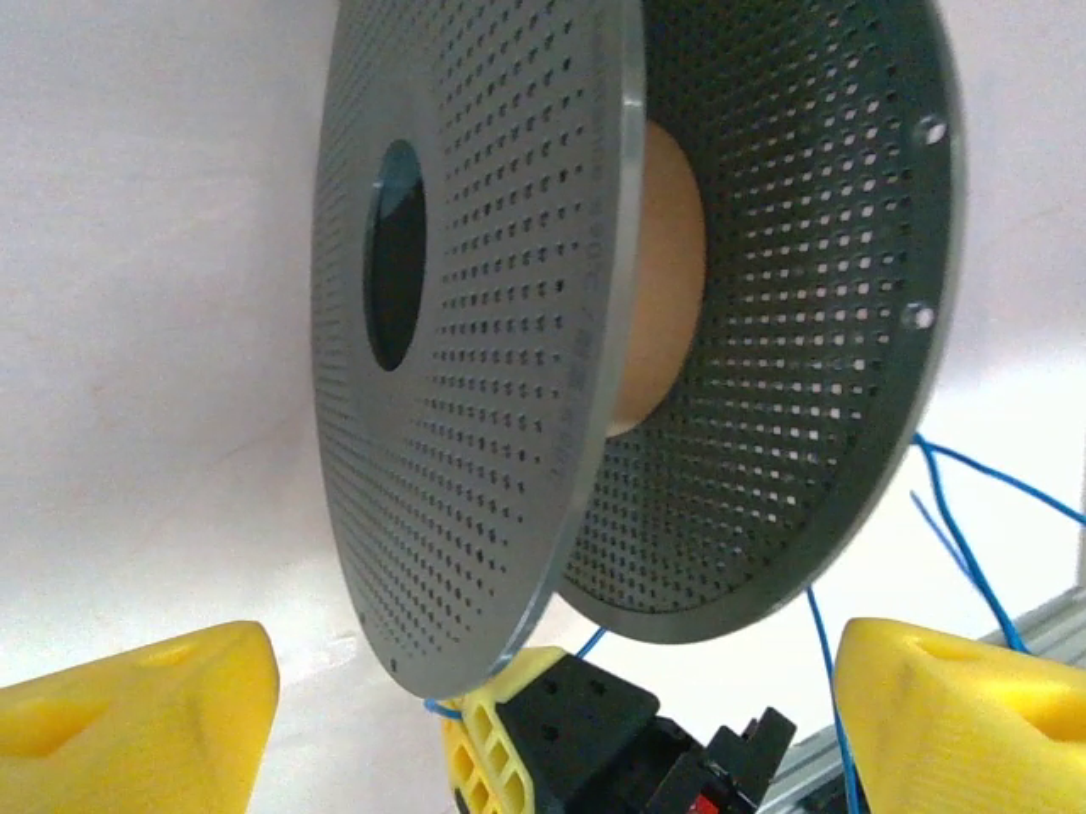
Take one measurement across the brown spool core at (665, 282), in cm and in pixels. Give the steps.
Physical size ≈ 6.3 cm
Edges: (648, 414), (682, 153)
Size in pixels = √((682 − 648)² + (414 − 153)²) = 263 px
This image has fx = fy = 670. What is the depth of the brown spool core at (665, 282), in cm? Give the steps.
Depth = focal length × physical size / size in pixels = 670 × 6.3 / 263 = 16.0 cm
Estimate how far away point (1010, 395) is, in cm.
48.9
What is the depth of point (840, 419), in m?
0.125
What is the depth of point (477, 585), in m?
0.109
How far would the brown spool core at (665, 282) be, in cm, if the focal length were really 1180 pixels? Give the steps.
Depth = focal length × physical size / size in pixels = 1180 × 6.3 / 263 = 28.3 cm
